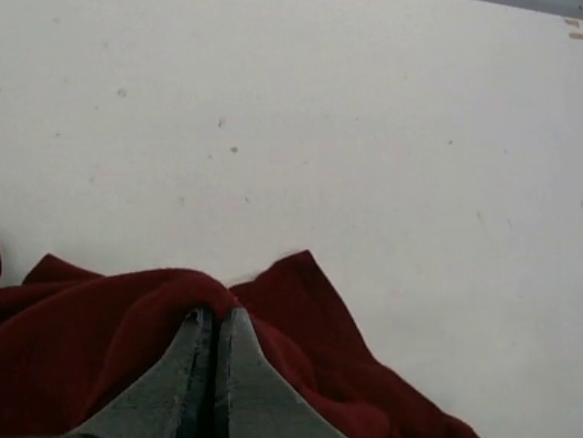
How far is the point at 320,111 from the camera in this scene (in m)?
0.581

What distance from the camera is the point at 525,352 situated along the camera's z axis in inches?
24.13

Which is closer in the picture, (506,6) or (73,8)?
(73,8)

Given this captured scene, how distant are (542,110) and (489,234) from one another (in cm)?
19.3

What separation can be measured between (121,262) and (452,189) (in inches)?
13.79

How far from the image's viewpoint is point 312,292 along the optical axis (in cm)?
52.1

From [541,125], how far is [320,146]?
0.303m

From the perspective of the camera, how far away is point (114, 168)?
47.9 cm

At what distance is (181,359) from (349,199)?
47.1cm

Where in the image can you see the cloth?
(32, 352)

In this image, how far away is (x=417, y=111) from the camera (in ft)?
2.082

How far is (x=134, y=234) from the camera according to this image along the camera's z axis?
0.472 meters

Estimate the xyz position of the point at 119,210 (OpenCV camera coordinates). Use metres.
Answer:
(-0.139, -0.007, 0.472)

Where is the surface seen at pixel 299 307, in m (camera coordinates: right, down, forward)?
(0.006, 0.076, 0.509)

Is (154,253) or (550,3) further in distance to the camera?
(550,3)

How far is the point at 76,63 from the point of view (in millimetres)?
488

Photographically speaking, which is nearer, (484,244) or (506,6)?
(484,244)

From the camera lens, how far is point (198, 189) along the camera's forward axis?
506 millimetres
